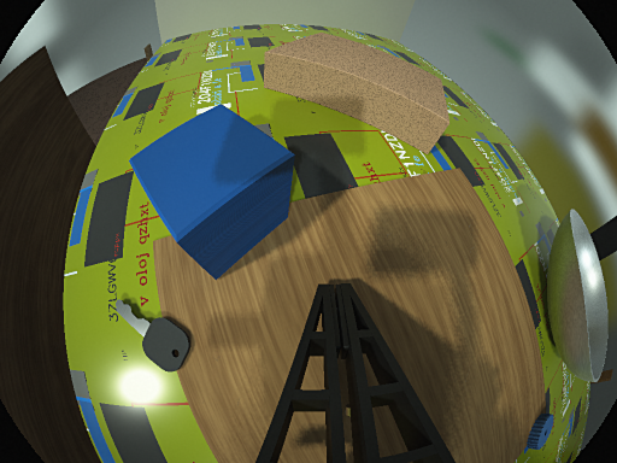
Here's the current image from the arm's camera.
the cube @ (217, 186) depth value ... 0.064 m
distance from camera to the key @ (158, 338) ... 0.079 m
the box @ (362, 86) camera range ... 0.145 m
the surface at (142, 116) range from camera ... 0.149 m
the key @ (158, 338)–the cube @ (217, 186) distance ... 0.080 m
